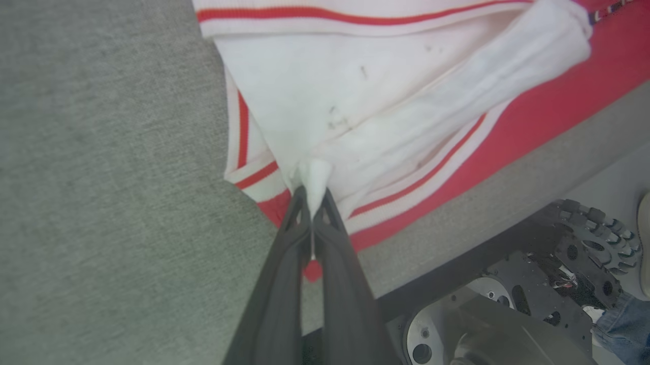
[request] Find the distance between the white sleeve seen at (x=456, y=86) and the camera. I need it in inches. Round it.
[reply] 4 in.
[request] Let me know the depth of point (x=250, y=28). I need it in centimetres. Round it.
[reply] 10 cm.
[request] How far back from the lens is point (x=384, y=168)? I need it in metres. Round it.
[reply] 0.11 m.
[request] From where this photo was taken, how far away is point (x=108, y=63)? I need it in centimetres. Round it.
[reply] 9 cm.
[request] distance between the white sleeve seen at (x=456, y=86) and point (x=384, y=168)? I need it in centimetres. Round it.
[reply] 5 cm.
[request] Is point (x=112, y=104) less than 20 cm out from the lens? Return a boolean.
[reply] True
